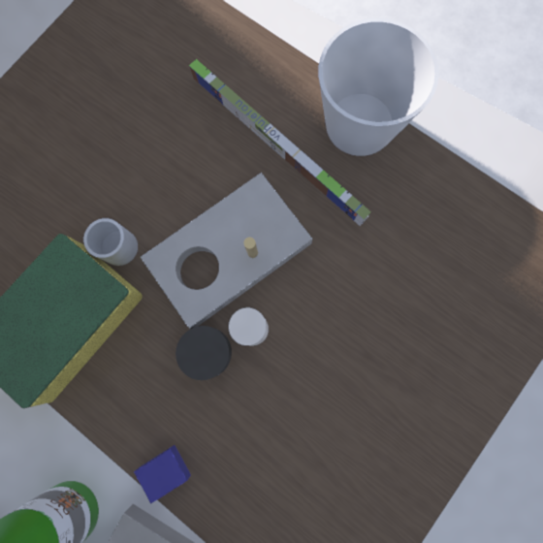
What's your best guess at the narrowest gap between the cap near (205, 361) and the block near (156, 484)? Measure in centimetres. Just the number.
5.5

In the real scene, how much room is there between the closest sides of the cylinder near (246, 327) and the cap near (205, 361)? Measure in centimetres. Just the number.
0.8

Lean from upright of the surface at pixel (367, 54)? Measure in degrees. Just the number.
10

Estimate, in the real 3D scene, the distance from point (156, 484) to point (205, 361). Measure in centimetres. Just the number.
9.8

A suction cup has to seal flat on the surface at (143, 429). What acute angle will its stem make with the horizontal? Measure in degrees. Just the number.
90

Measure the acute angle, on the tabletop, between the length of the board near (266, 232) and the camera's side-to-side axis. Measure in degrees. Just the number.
36

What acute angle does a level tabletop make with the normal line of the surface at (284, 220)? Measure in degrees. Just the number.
90

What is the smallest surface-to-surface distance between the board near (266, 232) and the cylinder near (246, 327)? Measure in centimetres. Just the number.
1.6

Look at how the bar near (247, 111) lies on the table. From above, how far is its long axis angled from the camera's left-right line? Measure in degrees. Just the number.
44

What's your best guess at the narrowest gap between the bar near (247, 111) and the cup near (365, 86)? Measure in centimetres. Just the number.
2.8

